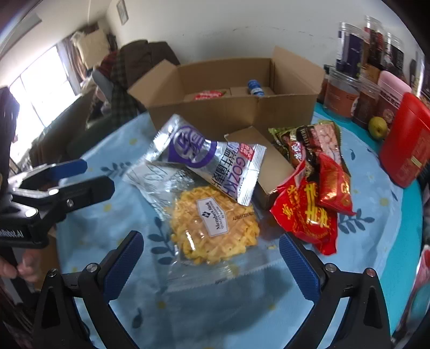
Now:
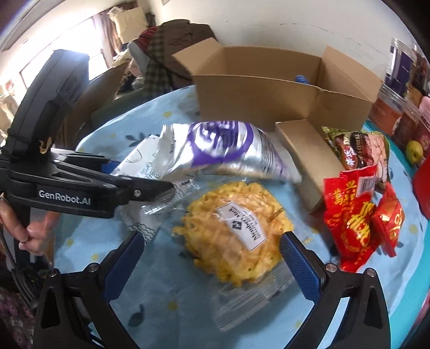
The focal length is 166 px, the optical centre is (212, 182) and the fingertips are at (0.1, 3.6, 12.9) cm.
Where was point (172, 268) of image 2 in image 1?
[156, 274]
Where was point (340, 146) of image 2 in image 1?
[287, 144]
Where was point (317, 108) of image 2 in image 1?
[261, 114]
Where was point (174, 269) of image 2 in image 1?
[158, 273]
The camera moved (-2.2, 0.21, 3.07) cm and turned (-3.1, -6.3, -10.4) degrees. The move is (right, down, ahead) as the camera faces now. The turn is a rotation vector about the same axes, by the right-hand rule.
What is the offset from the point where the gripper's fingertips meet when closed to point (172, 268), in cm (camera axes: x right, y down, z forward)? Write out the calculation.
Same point in image 1: (156, 274)
Lens distortion: too large to triangulate
Depth ≈ 12.3 cm
Right of the camera ≈ -3.3 cm
Down from the camera ≈ 7.2 cm
Offset = (right, down, depth) - fingertips = (-3.3, 7.2, 12.3) - (0.1, 3.6, 12.9) = (-3.4, 3.6, -0.6) cm
Between the fingers? no
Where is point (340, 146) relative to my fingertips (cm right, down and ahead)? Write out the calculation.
Same point in image 1: (287, 144)
Lens distortion: too large to triangulate
Depth ≈ 13.9 cm
Right of the camera ≈ 14.1 cm
Down from the camera ≈ -4.0 cm
Offset = (right, down, depth) - fingertips = (14.1, -4.0, 13.9) - (0.1, 3.6, 12.9) = (14.0, -7.6, 1.0) cm
Between the fingers? no
